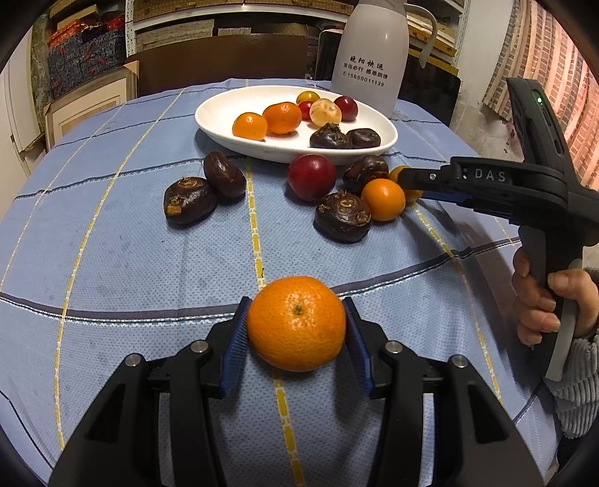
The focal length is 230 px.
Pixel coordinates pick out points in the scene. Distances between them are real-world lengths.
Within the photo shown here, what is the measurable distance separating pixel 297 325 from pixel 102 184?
0.259 metres

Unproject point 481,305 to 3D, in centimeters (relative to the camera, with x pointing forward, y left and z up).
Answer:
(14.1, -15.4, -4.9)

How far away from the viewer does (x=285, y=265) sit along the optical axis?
0.149 meters

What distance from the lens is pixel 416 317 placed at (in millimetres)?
133

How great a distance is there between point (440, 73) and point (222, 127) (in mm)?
1574

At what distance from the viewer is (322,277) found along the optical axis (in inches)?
5.77

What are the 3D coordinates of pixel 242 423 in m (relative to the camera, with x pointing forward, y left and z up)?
(0.087, 0.027, -0.087)

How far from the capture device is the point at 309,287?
103 mm

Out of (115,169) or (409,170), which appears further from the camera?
(115,169)

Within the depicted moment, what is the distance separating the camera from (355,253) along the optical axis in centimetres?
16.2

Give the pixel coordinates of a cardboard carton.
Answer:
(94, 101)

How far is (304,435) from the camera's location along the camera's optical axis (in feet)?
0.284

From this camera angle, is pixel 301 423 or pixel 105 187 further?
pixel 105 187

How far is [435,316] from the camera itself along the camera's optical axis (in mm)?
134

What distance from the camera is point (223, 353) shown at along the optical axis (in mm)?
73

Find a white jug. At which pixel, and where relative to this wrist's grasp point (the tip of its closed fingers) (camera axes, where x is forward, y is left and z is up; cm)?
[371,56], offset (15.2, -13.1, 36.4)

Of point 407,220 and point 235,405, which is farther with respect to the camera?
point 407,220

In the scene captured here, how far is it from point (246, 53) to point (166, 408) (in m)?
1.212

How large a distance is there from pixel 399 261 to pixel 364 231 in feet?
0.123
